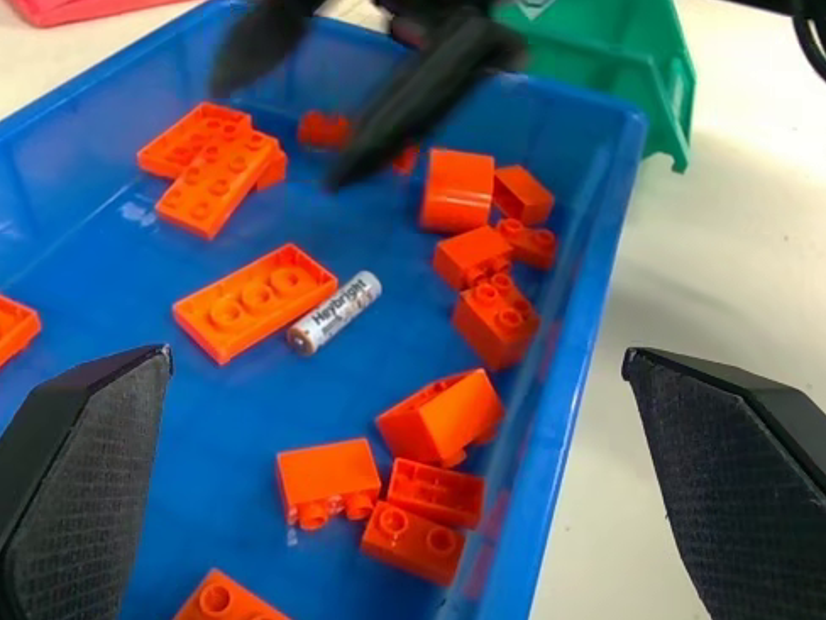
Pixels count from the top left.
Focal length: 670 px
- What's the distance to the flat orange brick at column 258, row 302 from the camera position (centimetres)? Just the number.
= 26.5
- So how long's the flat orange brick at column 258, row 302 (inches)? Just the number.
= 2.4
